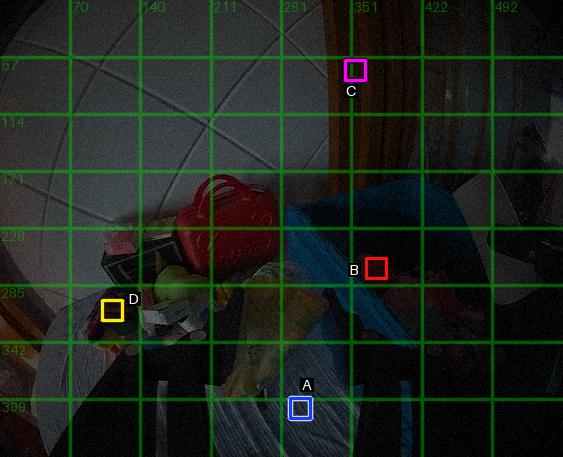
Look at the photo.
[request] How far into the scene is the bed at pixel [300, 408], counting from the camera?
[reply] approximately 36.8 centimeters
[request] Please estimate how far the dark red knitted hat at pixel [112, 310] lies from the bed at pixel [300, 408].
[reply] approximately 54.7 centimeters
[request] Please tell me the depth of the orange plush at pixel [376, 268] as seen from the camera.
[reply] approximately 53.4 centimeters
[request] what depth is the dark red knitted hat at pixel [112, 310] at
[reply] approximately 45.5 centimeters
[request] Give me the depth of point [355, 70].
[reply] approximately 63.3 centimeters
